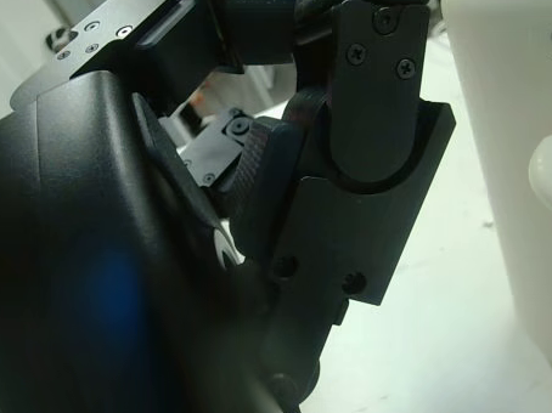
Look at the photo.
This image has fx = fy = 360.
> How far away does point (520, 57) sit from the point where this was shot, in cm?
Looks like 9.0 cm.
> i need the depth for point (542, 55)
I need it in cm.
It's 8.5 cm away.
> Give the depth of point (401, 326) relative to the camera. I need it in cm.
The depth is 22.1 cm.
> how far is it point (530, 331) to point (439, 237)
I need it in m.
Roughly 0.093 m.
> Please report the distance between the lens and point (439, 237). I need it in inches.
Somewhere near 10.1 in.
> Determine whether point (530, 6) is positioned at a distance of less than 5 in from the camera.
yep
